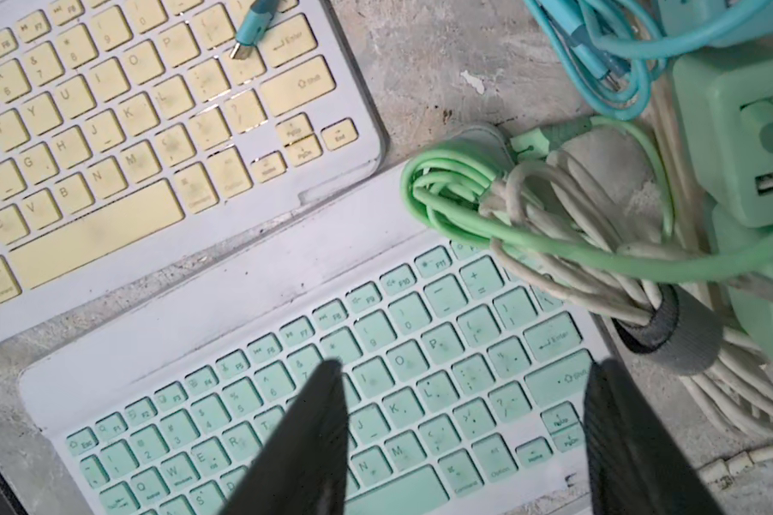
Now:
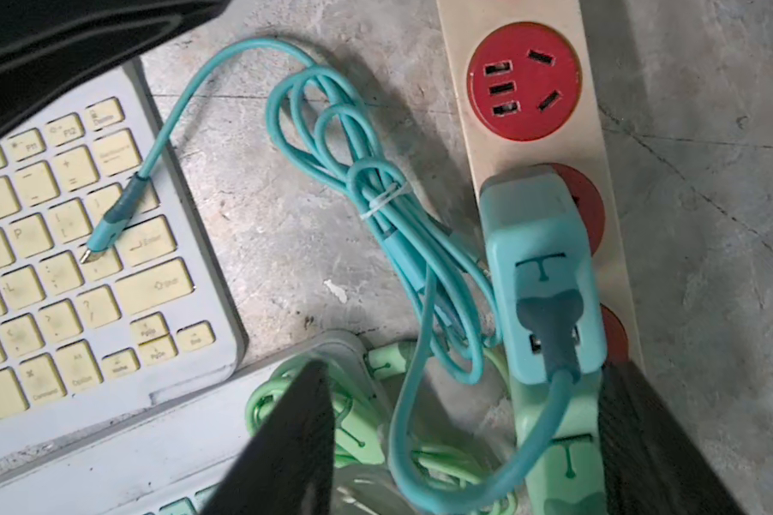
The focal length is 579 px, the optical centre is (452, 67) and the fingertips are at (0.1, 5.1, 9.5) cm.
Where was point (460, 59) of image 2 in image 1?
out of view
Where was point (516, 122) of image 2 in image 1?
out of view
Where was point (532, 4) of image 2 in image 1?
out of view
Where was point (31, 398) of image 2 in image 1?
[186, 206]
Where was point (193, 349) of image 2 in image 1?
[337, 146]
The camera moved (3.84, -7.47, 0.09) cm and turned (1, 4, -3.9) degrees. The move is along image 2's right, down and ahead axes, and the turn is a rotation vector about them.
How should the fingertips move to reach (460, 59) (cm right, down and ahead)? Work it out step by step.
Match in image 1: out of view, so can't triangulate
Estimated depth ≈ 19.1 cm
Right of the camera = (x − centre x) × depth / focal length = (460 − 452) × 19.1 / 579 = 0.3 cm
Down from the camera = (y − centre y) × depth / focal length = (59 − 67) × 19.1 / 579 = -0.3 cm
From the fingertips = (right, down, depth) − fingertips = (0.3, -0.3, 19.1) − (0.1, 5.1, 9.5) = (0.2, -5.4, 9.6) cm
Between the fingers? no
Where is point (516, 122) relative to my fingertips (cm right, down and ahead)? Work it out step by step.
Match in image 1: out of view, so can't triangulate
Estimated depth ≈ 19.1 cm
Right of the camera = (x − centre x) × depth / focal length = (516 − 452) × 19.1 / 579 = 2.1 cm
Down from the camera = (y − centre y) × depth / focal length = (122 − 67) × 19.1 / 579 = 1.8 cm
From the fingertips = (right, down, depth) − fingertips = (2.1, 1.8, 19.1) − (0.1, 5.1, 9.5) = (2.0, -3.3, 9.6) cm
Between the fingers? no
